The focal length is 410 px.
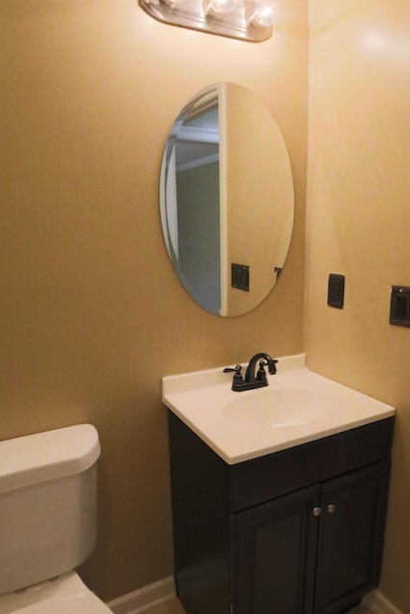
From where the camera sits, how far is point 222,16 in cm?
141

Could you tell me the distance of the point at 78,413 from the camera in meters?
1.40

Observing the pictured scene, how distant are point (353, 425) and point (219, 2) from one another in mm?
1428

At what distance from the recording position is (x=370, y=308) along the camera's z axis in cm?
142

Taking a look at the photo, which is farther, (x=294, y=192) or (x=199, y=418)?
(x=294, y=192)

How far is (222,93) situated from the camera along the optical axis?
148 centimetres

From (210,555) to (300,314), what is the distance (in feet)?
3.19

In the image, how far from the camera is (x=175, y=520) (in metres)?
1.56

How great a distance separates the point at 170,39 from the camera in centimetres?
138

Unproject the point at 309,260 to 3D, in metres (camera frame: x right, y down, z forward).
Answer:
(0.44, -0.19, 1.70)

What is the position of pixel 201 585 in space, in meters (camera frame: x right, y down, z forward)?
(-0.01, 0.95, 1.37)

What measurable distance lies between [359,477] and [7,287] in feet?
4.15

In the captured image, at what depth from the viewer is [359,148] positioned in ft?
4.64

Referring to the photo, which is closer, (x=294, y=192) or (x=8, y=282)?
(x=8, y=282)

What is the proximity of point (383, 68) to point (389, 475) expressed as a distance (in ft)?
4.48

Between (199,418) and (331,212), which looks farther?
(331,212)

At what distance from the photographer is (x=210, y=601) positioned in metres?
1.30

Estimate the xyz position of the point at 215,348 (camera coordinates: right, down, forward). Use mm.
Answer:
(46, 162, 1590)

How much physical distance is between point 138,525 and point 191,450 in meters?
0.46

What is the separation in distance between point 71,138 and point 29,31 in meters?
0.29

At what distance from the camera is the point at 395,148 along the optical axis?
1282mm
